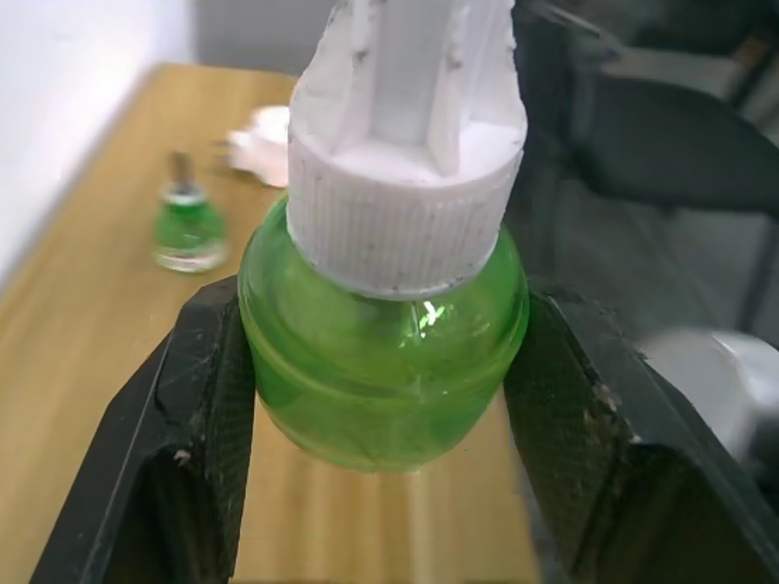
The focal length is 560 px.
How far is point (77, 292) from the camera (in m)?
0.338
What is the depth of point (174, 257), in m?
0.351
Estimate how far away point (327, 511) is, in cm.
24.9
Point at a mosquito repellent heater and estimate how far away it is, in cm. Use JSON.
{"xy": [258, 146], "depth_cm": 42.4}
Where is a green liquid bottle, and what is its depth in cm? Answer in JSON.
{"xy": [383, 347], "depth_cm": 6.7}
